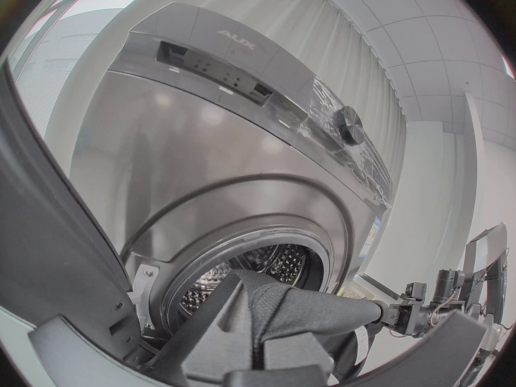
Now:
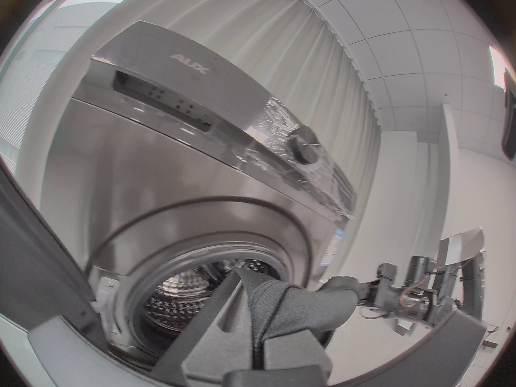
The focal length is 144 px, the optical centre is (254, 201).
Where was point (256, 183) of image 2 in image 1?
[306, 161]
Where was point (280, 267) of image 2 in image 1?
[324, 255]
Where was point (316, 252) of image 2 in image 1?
[357, 240]
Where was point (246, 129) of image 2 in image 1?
[299, 104]
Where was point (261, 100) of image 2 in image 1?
[308, 79]
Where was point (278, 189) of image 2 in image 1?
[326, 169]
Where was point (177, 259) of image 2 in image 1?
[221, 244]
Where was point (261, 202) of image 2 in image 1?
[309, 182]
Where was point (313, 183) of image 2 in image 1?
[358, 165]
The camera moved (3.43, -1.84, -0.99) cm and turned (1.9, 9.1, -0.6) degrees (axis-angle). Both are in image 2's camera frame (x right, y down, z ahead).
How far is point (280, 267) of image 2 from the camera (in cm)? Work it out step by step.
Same point in image 1: (324, 255)
Lens distortion: too large to triangulate
Depth by eye ≈ 26.0 cm
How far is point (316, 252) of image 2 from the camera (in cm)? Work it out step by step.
Same point in image 1: (357, 240)
Lens distortion: too large to triangulate
Depth by eye ≈ 31.5 cm
